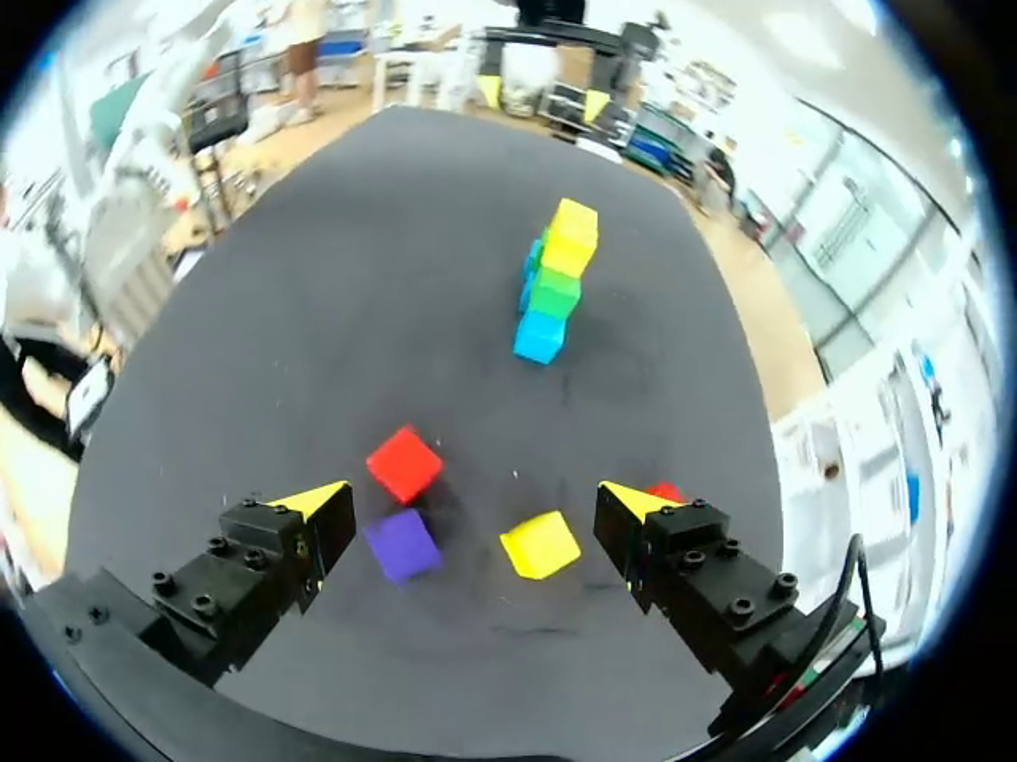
**What would you say the width of the red cube at (404, 465) is in meters? No need to be exact.**
0.04 meters.

**Which lies at the greater depth: the red cube at (404, 465) or the purple cube at (401, 543)?**
The red cube.

**How far does the yellow cube at (541, 543) lie from the point of view of this shot in meters? No need to be exact.**
0.16 meters.

